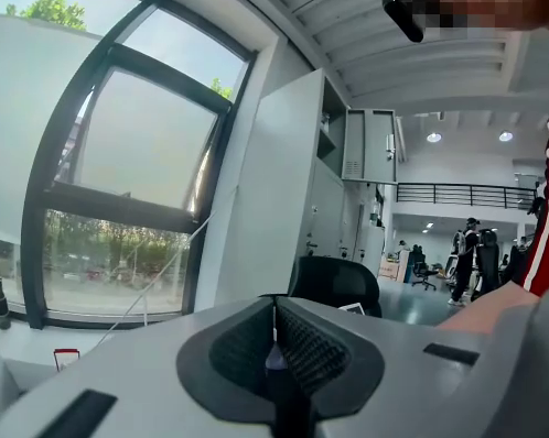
The spot at pixel (312, 231) is at a depth of 0.578 meters.
The spot at pixel (229, 194) is at a depth of 0.870 meters.
The spot at pixel (149, 121) is at a depth of 0.785 meters.
The spot at pixel (356, 101) is at a depth of 1.737 meters.
The spot at pixel (189, 130) is at a depth of 0.972 meters.
The spot at pixel (161, 227) is at a depth of 0.839 meters.
The camera sees the spot at pixel (245, 168) at a depth of 0.820 meters.
The 3D distance between the spot at pixel (245, 168) and the spot at pixel (356, 101) comes to 1.952 meters.
